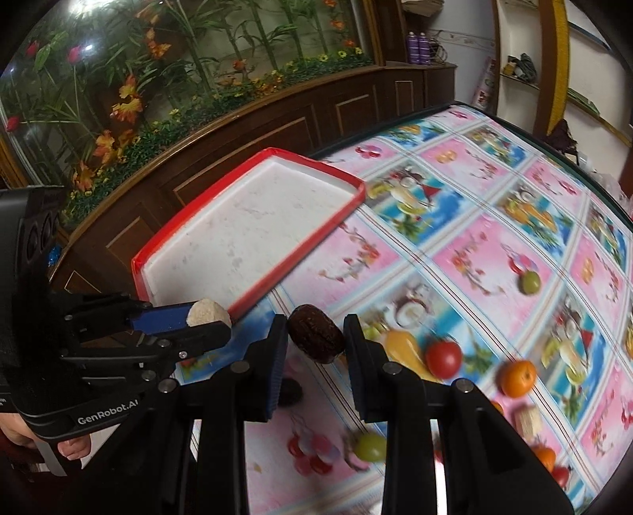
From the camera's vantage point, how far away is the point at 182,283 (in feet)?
0.929

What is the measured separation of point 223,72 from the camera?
741 mm

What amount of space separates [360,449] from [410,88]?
1575mm

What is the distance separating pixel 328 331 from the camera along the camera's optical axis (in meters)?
0.109

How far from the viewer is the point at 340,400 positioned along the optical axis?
0.602 feet

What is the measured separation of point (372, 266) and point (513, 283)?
168mm

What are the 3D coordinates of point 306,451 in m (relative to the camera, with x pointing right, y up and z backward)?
(-0.006, -0.159, -0.159)

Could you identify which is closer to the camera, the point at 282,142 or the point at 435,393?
the point at 435,393

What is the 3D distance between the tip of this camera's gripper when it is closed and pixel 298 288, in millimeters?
132

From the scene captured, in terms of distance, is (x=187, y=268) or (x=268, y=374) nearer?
(x=268, y=374)

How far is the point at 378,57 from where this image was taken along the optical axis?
0.955 meters

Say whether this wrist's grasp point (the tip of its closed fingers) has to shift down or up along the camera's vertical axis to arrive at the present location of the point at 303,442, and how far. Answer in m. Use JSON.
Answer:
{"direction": "down", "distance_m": 0.117}

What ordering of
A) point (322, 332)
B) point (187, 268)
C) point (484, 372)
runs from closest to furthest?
point (322, 332) < point (484, 372) < point (187, 268)

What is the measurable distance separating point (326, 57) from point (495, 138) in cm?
97.3

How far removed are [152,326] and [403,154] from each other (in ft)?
1.341

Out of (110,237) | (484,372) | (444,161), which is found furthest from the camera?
(110,237)

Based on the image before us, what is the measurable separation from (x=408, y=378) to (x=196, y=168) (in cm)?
105.0

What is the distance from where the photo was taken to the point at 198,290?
0.271 meters

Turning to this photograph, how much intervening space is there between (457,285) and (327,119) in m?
1.132

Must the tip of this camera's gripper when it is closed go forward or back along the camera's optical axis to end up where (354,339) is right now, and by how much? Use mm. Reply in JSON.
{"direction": "back", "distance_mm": 32}

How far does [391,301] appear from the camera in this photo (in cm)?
22.7

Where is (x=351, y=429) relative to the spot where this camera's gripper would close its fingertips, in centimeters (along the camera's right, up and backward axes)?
(3.0, -10.3, -3.6)

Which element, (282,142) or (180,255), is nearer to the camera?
(180,255)

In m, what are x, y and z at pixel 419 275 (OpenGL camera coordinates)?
(0.110, -0.015, -0.236)

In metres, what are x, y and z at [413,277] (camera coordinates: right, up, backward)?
(0.103, -0.017, -0.236)

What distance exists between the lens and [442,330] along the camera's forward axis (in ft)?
0.650

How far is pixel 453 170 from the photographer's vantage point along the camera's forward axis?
324 millimetres
